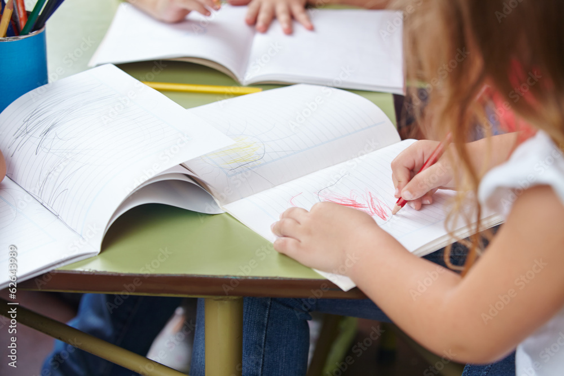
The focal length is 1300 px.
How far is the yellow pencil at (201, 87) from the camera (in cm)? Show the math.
Edge pixels: (146, 85), (261, 91)
Physical size across the view ≈ 17.1 cm
Apparent size = √((261 − 146)² + (91 − 85)²) = 115 px
Depth = focal length × physical size ÷ apparent size = 1300 × 17.1 ÷ 115 = 193.3 cm
